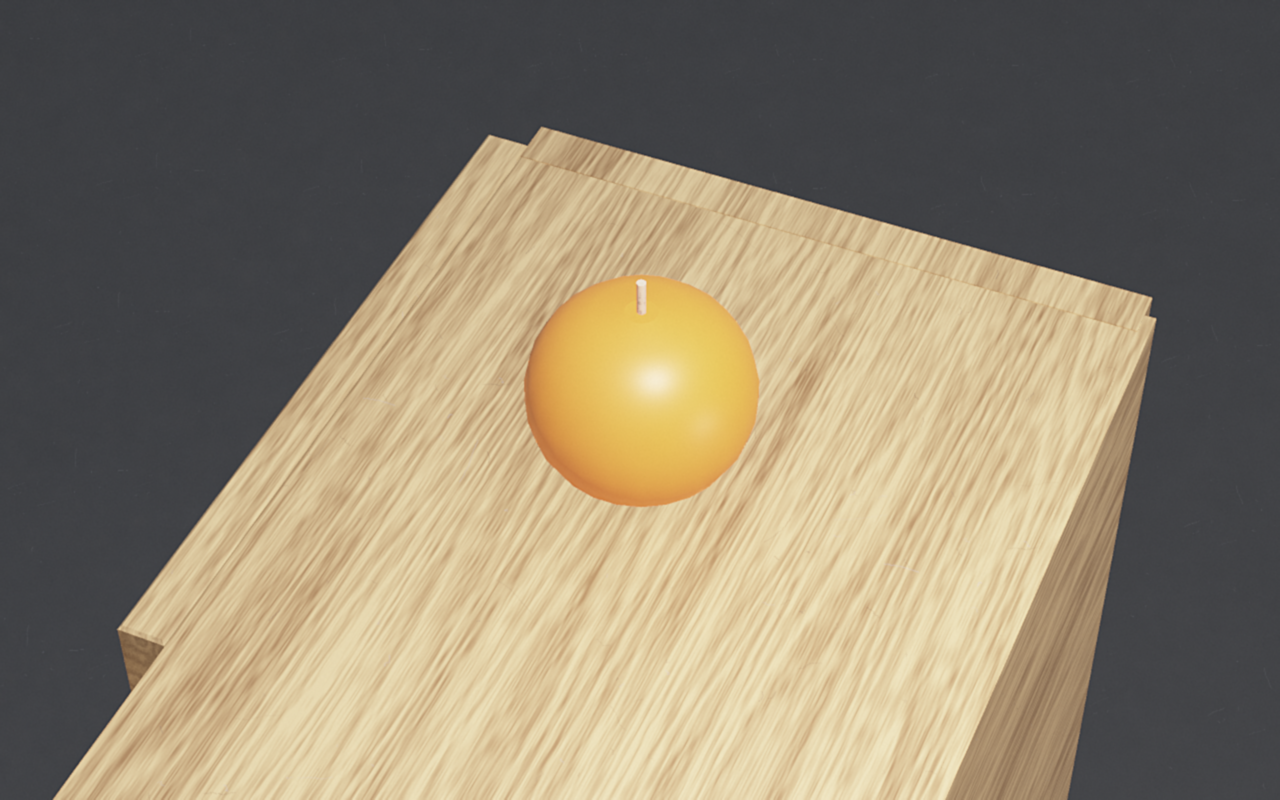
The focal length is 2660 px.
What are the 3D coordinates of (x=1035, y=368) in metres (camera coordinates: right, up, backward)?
(0.114, 0.009, -0.765)

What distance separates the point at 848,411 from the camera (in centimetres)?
75.3

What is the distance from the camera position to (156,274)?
2.559m

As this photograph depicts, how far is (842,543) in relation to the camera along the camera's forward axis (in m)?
0.717

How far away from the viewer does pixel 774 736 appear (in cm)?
67.1

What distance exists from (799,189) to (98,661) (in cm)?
85.9

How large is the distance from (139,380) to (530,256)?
1.712 m

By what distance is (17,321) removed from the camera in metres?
2.513

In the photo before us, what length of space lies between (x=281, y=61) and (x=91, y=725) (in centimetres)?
88.2

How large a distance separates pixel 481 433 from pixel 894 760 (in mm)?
158

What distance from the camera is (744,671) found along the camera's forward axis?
686mm

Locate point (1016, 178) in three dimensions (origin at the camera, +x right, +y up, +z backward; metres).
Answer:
(0.376, 0.221, -2.657)

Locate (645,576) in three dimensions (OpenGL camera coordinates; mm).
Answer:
(1, -47, -709)

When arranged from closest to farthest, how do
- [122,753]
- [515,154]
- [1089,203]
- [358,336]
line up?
[122,753] → [358,336] → [515,154] → [1089,203]

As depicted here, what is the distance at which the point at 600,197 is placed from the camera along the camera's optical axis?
818 mm

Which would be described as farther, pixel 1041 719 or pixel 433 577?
pixel 1041 719

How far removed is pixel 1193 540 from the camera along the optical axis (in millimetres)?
2313

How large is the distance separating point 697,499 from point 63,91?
7.053ft

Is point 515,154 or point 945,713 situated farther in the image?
point 515,154

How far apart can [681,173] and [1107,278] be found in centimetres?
178.2

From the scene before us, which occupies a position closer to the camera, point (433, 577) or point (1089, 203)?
point (433, 577)

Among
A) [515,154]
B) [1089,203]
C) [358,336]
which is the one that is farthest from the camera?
[1089,203]

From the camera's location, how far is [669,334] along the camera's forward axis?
0.692 m
